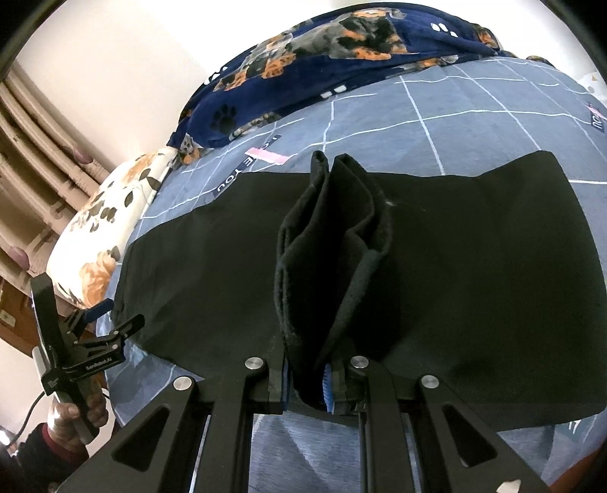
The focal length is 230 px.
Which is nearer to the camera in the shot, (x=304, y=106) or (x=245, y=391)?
(x=245, y=391)

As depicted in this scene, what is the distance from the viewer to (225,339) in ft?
0.570

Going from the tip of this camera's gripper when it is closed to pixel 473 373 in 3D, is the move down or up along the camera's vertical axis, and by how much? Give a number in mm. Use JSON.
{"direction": "down", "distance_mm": 22}

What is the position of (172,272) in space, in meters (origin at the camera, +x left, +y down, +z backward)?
(0.156, 0.018, -0.252)

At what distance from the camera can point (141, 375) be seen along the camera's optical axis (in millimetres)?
205

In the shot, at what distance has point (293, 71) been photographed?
317mm

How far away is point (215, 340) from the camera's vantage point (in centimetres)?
17.8

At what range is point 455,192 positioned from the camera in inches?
5.58

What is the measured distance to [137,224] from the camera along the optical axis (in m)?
0.493

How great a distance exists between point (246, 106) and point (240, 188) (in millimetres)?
247

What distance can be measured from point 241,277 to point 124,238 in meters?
0.548

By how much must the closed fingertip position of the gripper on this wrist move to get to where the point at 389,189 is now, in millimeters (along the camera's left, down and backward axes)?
(-67, -89, -38)

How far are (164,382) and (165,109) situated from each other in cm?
79.9

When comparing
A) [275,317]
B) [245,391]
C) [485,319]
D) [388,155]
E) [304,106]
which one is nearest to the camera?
[245,391]

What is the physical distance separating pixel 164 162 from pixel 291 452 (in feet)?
2.589

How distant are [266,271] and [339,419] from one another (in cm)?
12.3

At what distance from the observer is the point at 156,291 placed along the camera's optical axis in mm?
255

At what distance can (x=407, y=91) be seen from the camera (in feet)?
0.816

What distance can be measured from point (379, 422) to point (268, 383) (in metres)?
0.041

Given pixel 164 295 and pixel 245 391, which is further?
pixel 164 295

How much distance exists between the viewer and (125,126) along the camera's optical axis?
0.605m

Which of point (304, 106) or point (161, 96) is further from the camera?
point (161, 96)

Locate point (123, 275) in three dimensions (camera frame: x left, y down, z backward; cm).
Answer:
(30.8, 3.0, -31.8)

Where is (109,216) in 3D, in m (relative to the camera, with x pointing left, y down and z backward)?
(0.581, -0.124, -0.522)

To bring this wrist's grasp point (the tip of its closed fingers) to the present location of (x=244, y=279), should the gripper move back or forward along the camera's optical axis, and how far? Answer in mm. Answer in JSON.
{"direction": "forward", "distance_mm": 65}

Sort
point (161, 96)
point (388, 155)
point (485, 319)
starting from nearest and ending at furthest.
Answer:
1. point (485, 319)
2. point (388, 155)
3. point (161, 96)

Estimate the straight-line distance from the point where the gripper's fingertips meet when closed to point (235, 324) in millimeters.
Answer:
74
